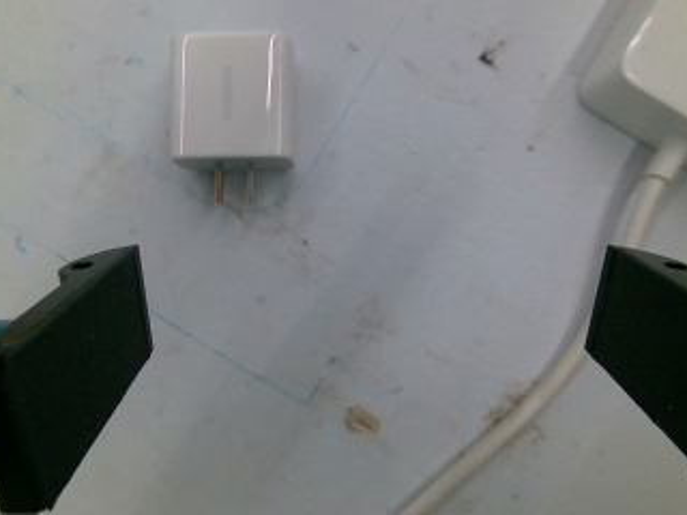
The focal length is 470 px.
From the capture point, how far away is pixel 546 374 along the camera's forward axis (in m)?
0.20

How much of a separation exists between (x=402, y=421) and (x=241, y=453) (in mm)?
70

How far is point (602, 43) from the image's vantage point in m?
0.20

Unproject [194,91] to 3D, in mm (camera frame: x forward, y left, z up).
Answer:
(173, 56, 63)

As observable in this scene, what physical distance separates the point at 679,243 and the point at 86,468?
274 millimetres

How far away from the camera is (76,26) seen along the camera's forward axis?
19.9 cm

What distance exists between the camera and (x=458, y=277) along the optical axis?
0.662 feet

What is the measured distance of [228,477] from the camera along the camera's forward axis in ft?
0.65

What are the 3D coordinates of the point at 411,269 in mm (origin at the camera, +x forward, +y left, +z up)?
(201, -29, -5)

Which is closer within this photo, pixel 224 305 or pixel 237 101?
pixel 237 101

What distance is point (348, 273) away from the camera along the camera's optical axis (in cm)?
20.0

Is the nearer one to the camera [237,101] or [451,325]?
[237,101]

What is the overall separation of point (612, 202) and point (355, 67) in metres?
0.13

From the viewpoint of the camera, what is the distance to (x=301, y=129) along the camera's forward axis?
201 millimetres

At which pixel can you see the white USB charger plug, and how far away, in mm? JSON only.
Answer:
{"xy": [228, 101], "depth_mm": 173}

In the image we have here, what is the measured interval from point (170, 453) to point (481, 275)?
0.506 feet

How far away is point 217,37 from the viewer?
0.567 feet
